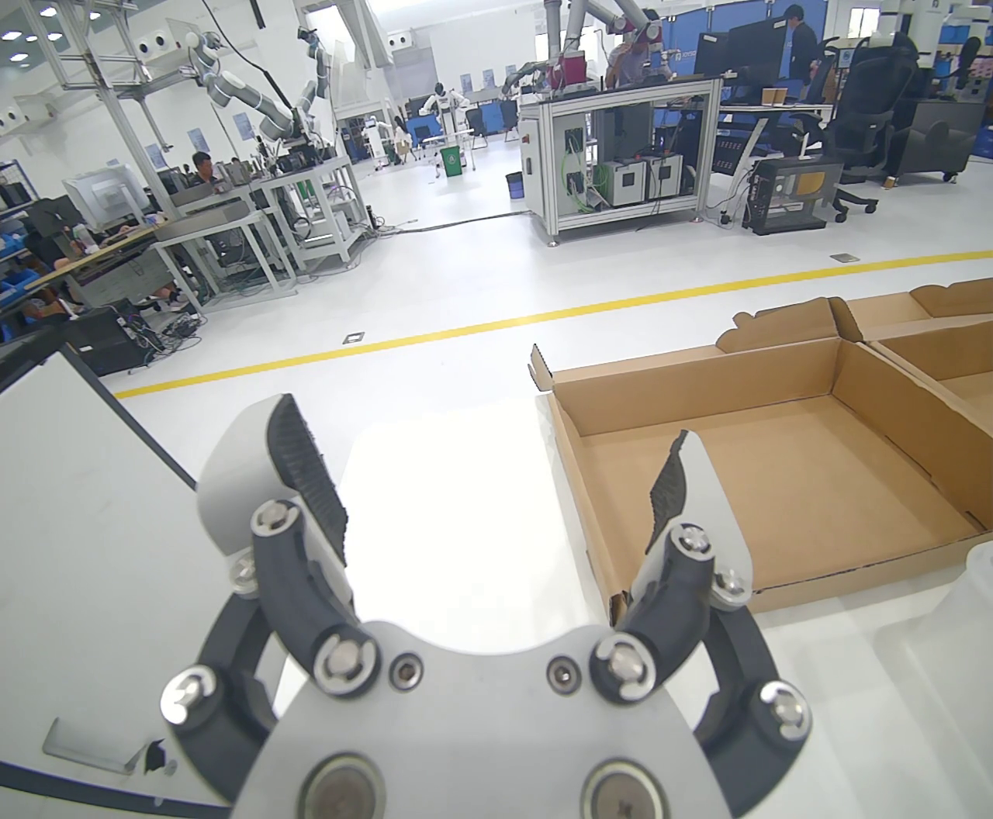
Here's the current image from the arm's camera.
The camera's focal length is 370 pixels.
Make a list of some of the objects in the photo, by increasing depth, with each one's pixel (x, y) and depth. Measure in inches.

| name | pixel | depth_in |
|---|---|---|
| open cardboard box | [839, 469] | 12.7 |
| computer monitor | [754, 51] | 83.1 |
| black computer tower | [783, 195] | 92.8 |
| black computer tower | [104, 338] | 94.9 |
| computer monitor | [711, 59] | 95.8 |
| white control box | [663, 174] | 105.5 |
| computer monitor | [104, 197] | 108.2 |
| black office chair | [814, 95] | 121.4 |
| blue trash bin | [514, 180] | 160.7 |
| green trash bin | [451, 156] | 215.4 |
| black office chair | [474, 116] | 217.4 |

